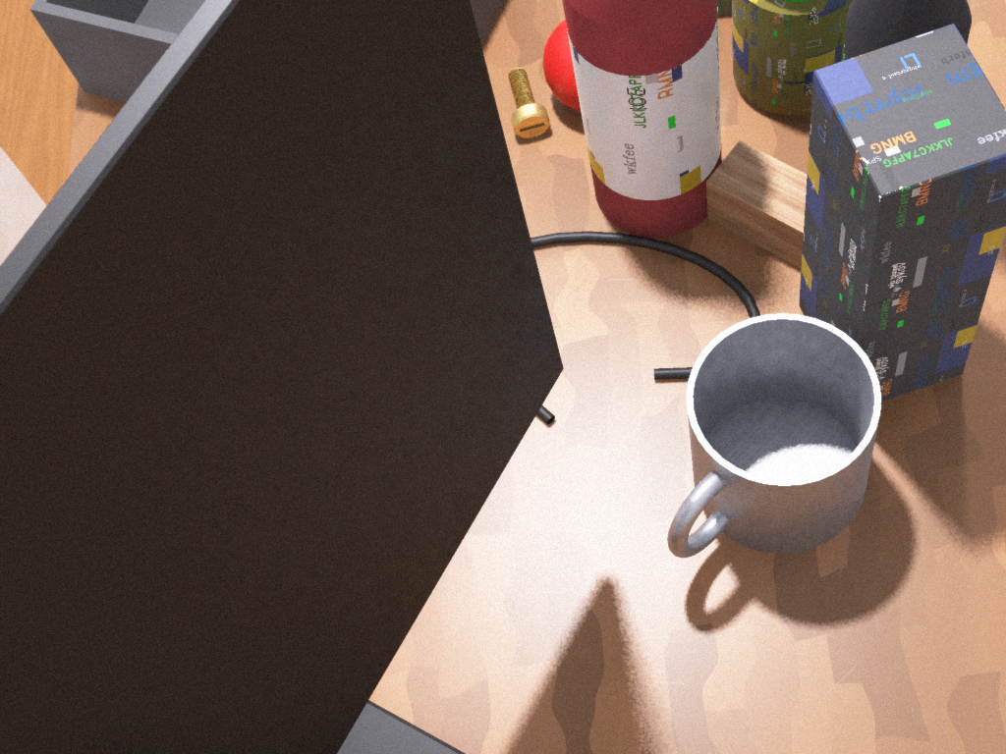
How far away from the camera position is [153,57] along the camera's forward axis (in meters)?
0.873

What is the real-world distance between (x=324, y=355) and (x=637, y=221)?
41.4 centimetres

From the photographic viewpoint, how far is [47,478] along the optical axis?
338 millimetres

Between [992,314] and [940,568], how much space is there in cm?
15.1

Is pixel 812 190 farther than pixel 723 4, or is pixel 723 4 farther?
pixel 723 4

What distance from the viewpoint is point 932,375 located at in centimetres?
75.4

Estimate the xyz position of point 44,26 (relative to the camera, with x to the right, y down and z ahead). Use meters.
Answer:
(-0.288, -0.220, 0.894)

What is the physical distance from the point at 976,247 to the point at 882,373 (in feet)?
0.352

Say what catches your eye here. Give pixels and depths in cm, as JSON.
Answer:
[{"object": "block", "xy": [759, 200], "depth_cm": 79.0}, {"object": "mug", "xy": [777, 428], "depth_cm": 76.4}]

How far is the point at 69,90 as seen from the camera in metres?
1.812

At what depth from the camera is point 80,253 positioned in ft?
1.039

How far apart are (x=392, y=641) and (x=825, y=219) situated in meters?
0.287

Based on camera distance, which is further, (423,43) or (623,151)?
(623,151)

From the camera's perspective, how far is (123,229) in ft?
1.072

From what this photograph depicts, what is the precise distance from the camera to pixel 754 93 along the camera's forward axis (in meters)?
0.848

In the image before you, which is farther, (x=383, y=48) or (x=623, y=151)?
(x=623, y=151)

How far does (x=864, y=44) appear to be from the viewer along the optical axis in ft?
2.294

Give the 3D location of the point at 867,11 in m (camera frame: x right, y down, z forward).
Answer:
(0.177, -0.177, 0.689)
